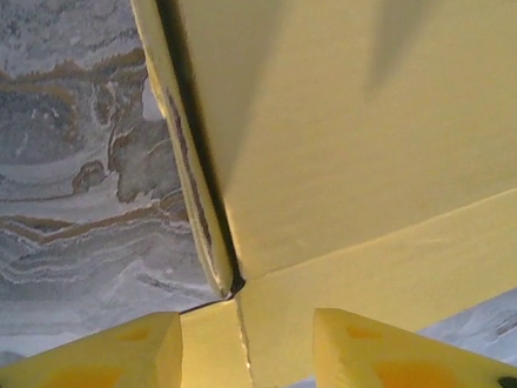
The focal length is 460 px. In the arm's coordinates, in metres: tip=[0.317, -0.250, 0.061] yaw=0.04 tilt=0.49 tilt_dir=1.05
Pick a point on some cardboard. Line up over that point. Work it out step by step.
Cardboard: at (377, 54)
Going straight down, the gripper lands at: (203, 275)
Offset right in the picture ≈ 0.034 m
Offset up in the picture ≈ 0.059 m
Picture right, in the arm's axes = (cos(yaw), sin(yaw)) = (cos(0.04), sin(0.04)) = (0.999, 0.040)
Picture up, in the arm's axes = (-sin(yaw), cos(yaw)) = (-0.040, 0.999)
Move = offset right × picture right + offset up × picture up = 0.034 × (0.999, 0.040) + 0.059 × (-0.040, 0.999) = (0.032, 0.060) m
Goal = tip + move = (0.317, -0.250) + (0.032, 0.060) = (0.349, -0.190) m
Distance to move = √(0.032² + 0.060²) = 0.068 m
Already lined up (within 0.02 m)? 0.068 ≥ 0.02, so no
